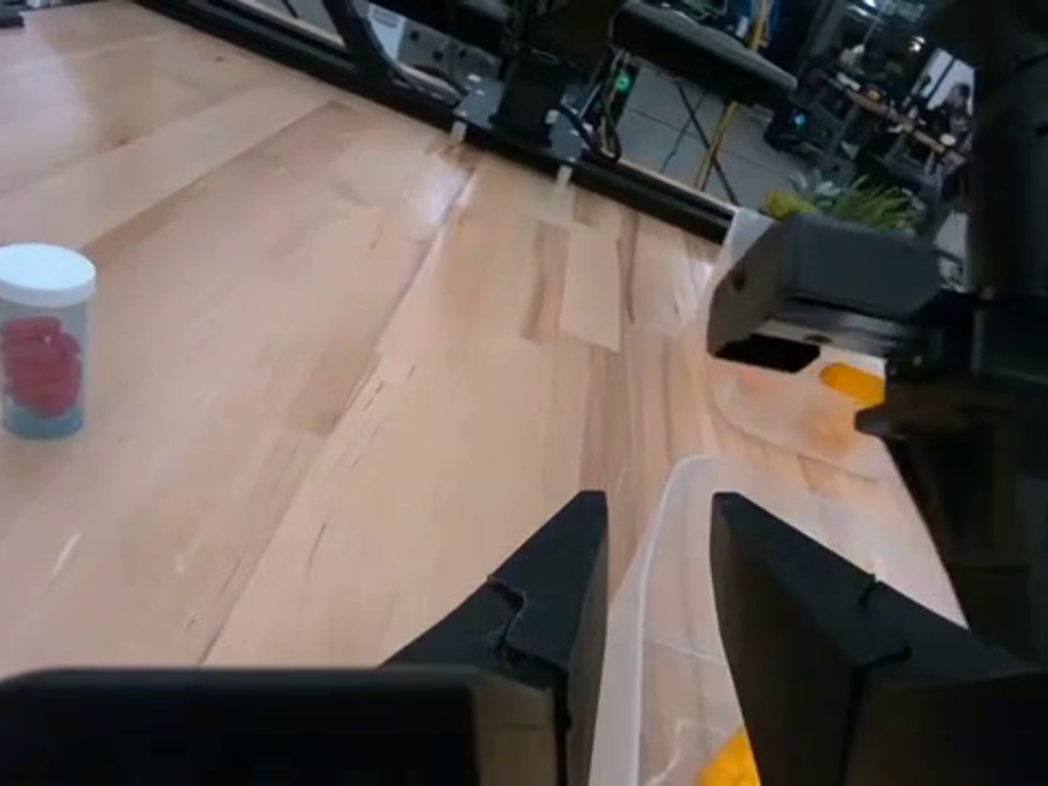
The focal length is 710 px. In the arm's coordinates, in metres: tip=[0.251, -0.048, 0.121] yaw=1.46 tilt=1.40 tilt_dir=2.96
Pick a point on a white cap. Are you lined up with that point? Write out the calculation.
White cap: pixel (40, 274)
Spot straight below the gripper: below the picture
Error right in the picture ≈ -0.163 m
Error up in the picture ≈ 0.116 m
Picture right, in the arm's axes = (cos(yaw), sin(yaw)) = (cos(1.46), sin(1.46)) = (0.111, 0.994)
Picture up, in the arm's axes = (-sin(yaw), cos(yaw)) = (-0.994, 0.111)
Move = error right × picture right + error up × picture up = -0.163 × (0.111, 0.994) + 0.116 × (-0.994, 0.111) = (-0.133, -0.149) m
Goal = tip + move = (0.251, -0.048) + (-0.133, -0.149) = (0.118, -0.197) m
Length of the move = √((-0.133)² + (-0.149)²) = 0.200 m
Lined up (within 0.02 m)? 0.200 ≥ 0.02, so no
